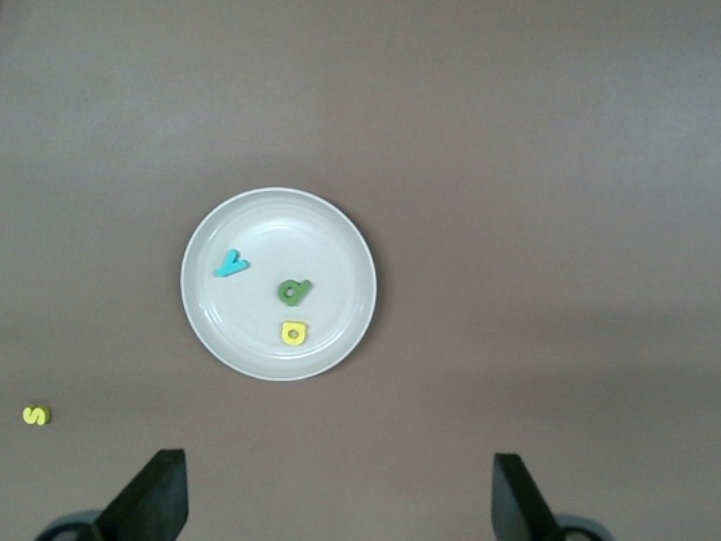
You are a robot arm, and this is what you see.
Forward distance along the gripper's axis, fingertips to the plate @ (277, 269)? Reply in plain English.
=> Approximately 385 millimeters.
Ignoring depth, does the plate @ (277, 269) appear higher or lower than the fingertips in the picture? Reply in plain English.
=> The plate @ (277, 269) is higher in the picture.
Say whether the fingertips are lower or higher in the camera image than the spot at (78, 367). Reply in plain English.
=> The fingertips are lower in the camera image.
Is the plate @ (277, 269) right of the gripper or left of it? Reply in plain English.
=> Looks like left.
